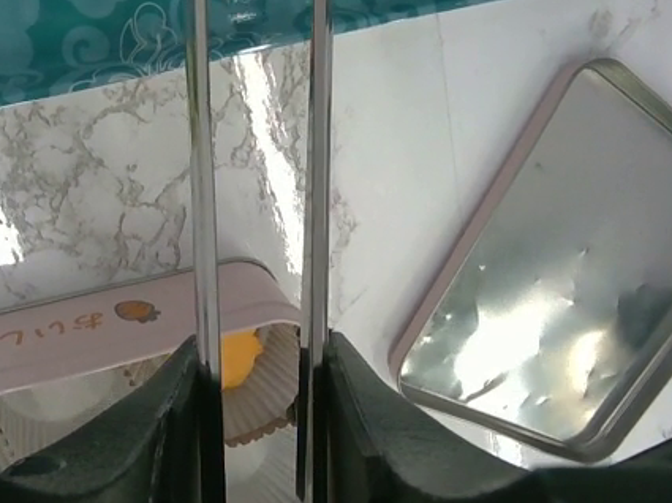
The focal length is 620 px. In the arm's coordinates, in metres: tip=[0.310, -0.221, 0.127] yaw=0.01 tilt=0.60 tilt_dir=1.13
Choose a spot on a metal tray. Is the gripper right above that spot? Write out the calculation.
Metal tray: at (615, 233)
Going straight down, the gripper lands at: (186, 222)
Error right in the image ≈ 0.228 m
Error up in the image ≈ -0.025 m
Image right, in the arm's axes = (cos(yaw), sin(yaw)) = (cos(0.01), sin(0.01)) = (1.000, 0.010)
Image up, in the arm's axes = (-sin(yaw), cos(yaw)) = (-0.010, 1.000)
Move = error right × image right + error up × image up = 0.228 × (1.000, 0.010) + (-0.025) × (-0.010, 1.000) = (0.228, -0.023) m
New position = tip + move = (0.310, -0.221) + (0.228, -0.023) = (0.538, -0.244) m
Length of the move = √(0.228² + (-0.023)²) = 0.229 m
Lined up (within 0.02 m)? 0.229 ≥ 0.02, so no
